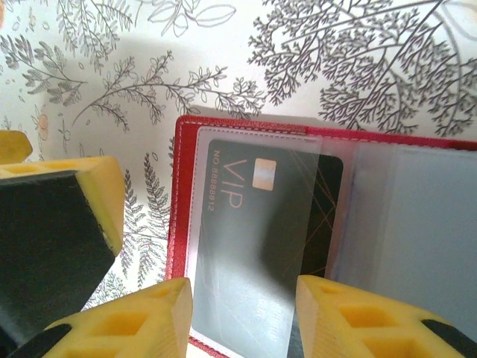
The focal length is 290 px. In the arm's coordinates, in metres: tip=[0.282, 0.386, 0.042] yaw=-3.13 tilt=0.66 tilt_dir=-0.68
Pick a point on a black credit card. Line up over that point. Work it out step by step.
Black credit card: at (270, 198)
Spot straight below the gripper: (275, 267)
Gap right in the image ~ -0.002 m
Gap up in the image ~ 0.028 m
Image right, in the arm's axes = (cos(yaw), sin(yaw)) = (cos(-3.13), sin(-3.13)) = (-1.000, -0.012)
Image up, in the arm's axes = (-sin(yaw), cos(yaw)) = (0.012, -1.000)
Move = gap right * image right + gap up * image up = -0.002 * (-1.000, -0.012) + 0.028 * (0.012, -1.000) = (0.002, -0.028) m
Target = tip + move = (0.282, 0.386) + (0.002, -0.028) = (0.284, 0.358) m
Length of the move = sqrt(0.002**2 + (-0.028)**2) = 0.028 m
Already lined up (within 0.02 m)? 0.028 >= 0.02, so no
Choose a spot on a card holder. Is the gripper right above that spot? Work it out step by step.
Card holder: at (242, 259)
Spot straight below the gripper: (275, 267)
Gap right in the image ~ -0.015 m
Gap up in the image ~ 0.001 m
Image right, in the arm's axes = (cos(yaw), sin(yaw)) = (cos(-3.13), sin(-3.13)) = (-1.000, -0.012)
Image up, in the arm's axes = (-sin(yaw), cos(yaw)) = (0.012, -1.000)
Move = gap right * image right + gap up * image up = -0.015 * (-1.000, -0.012) + 0.001 * (0.012, -1.000) = (0.015, -0.001) m
Target = tip + move = (0.282, 0.386) + (0.015, -0.001) = (0.297, 0.385) m
Length of the move = sqrt(0.015**2 + (-0.001)**2) = 0.015 m
Lined up (within 0.02 m)? 0.015 < 0.02, so yes
